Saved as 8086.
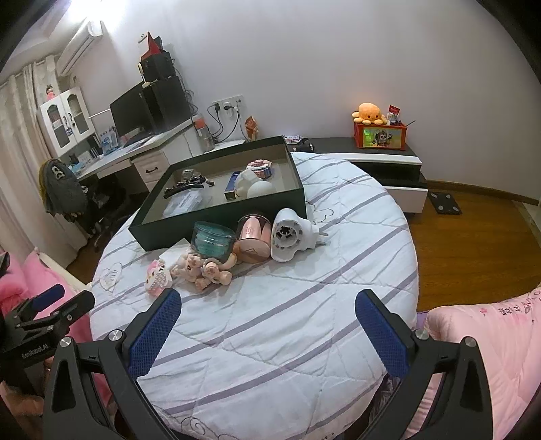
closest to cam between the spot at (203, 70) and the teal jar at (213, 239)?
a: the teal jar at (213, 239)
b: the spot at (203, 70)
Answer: a: the teal jar at (213, 239)
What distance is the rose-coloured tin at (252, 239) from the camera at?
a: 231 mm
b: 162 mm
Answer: a: 231 mm
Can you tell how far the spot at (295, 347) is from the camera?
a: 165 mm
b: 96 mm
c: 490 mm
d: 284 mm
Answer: a: 165 mm
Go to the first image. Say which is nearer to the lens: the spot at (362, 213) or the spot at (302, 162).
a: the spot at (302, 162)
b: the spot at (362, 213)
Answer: b: the spot at (362, 213)
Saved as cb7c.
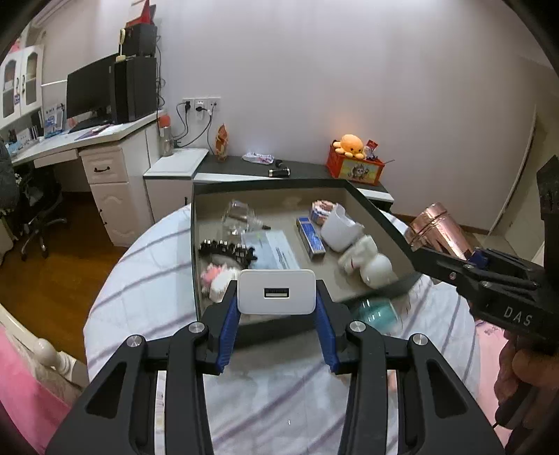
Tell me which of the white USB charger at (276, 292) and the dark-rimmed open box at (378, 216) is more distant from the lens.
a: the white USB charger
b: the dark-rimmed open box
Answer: b: the dark-rimmed open box
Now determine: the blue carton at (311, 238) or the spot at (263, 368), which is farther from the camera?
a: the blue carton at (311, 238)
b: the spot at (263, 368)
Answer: a: the blue carton at (311, 238)
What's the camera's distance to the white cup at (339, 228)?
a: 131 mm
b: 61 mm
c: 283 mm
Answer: c: 283 mm
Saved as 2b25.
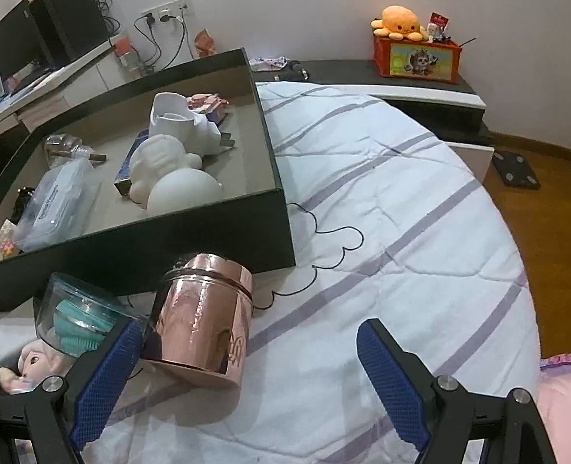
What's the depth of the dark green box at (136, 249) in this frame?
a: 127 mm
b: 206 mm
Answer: a: 127 mm
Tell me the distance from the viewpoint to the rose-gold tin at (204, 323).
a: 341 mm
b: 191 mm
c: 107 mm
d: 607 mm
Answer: c: 107 mm
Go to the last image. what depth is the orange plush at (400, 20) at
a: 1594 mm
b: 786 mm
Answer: b: 786 mm
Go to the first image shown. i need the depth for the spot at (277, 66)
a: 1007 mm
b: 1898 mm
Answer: a: 1007 mm
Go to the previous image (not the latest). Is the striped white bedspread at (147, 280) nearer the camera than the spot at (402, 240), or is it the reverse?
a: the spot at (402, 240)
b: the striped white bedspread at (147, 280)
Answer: b: the striped white bedspread at (147, 280)
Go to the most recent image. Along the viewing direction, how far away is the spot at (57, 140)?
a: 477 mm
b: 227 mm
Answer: b: 227 mm
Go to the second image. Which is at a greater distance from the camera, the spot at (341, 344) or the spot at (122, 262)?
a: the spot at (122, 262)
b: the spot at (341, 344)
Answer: a: the spot at (122, 262)
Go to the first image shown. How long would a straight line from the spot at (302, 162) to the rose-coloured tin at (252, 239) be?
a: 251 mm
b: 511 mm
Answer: a: 251 mm
